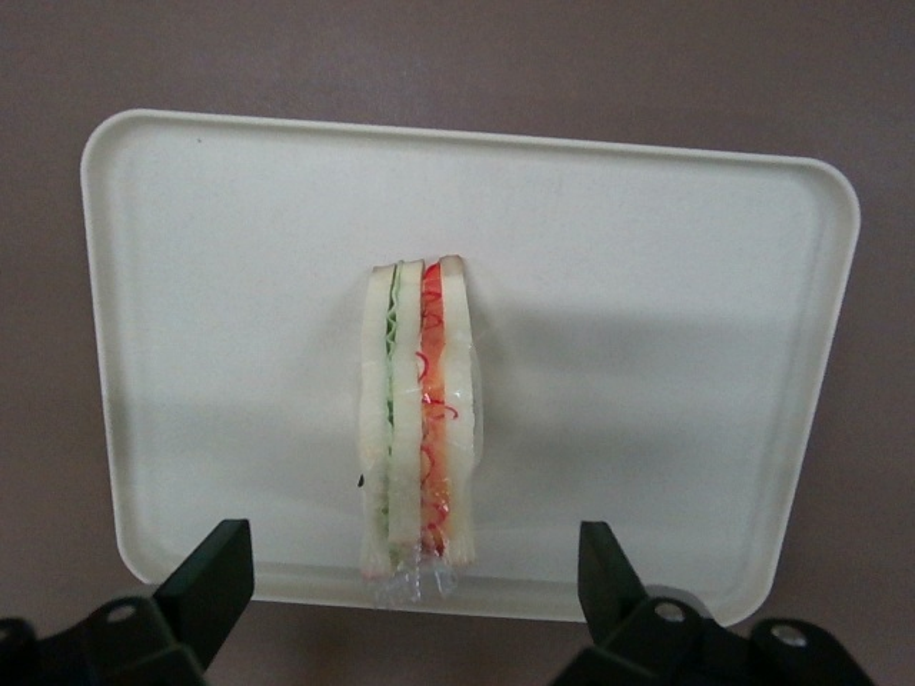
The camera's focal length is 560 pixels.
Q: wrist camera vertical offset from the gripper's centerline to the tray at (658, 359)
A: 2.5 cm up.
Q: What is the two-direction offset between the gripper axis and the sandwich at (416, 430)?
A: 0.6 cm to the left, 0.9 cm up.
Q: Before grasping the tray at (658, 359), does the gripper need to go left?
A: No.
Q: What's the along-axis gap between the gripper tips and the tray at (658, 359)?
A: About 13.6 cm.
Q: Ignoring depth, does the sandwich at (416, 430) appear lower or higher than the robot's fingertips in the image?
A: Higher.
